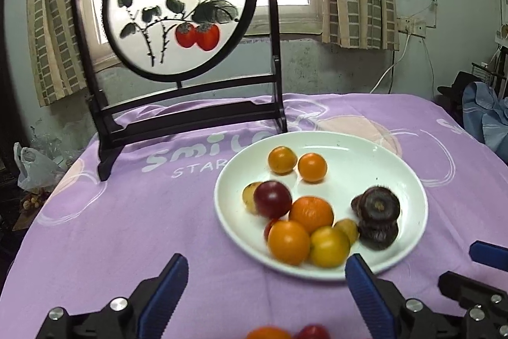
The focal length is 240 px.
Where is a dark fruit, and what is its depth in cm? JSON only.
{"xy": [273, 198], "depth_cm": 22.8}
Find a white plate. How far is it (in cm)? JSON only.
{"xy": [358, 164], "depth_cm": 33.6}
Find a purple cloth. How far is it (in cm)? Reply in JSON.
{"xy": [96, 239], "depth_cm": 25.4}
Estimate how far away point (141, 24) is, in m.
0.30
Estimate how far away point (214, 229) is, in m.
0.27
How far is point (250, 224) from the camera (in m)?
0.26
